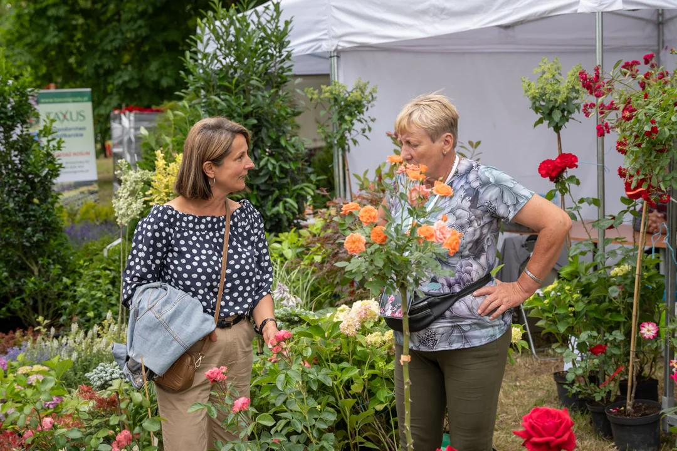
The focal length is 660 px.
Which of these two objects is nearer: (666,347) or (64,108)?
(666,347)

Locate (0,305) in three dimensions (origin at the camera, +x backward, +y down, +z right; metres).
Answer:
(-5.41, 0.66, -2.77)

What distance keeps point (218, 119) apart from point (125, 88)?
402 inches

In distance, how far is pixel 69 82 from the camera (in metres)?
13.8

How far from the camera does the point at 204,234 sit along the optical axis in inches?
86.6

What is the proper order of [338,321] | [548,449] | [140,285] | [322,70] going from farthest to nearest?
1. [322,70]
2. [338,321]
3. [140,285]
4. [548,449]

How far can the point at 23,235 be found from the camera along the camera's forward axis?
5.24 metres

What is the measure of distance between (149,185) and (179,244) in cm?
351

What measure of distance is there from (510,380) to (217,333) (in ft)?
8.57

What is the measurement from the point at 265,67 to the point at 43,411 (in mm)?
3237

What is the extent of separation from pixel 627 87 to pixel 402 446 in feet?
6.48

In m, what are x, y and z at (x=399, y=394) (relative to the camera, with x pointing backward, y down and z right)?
(-2.12, 0.54, 0.20)

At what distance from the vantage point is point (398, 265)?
5.06ft

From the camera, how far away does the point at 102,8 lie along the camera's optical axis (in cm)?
1238

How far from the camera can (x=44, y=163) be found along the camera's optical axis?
531 cm

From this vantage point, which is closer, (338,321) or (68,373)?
(338,321)

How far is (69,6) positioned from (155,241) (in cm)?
1200

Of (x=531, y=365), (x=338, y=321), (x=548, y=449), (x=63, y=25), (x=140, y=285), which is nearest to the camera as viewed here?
(x=548, y=449)

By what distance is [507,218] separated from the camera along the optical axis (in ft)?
6.36

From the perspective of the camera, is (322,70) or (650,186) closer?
(650,186)

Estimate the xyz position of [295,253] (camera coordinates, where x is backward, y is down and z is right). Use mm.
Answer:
(-4602, 195, -299)

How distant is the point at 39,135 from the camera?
5324 millimetres

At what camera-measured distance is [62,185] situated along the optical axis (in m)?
9.77
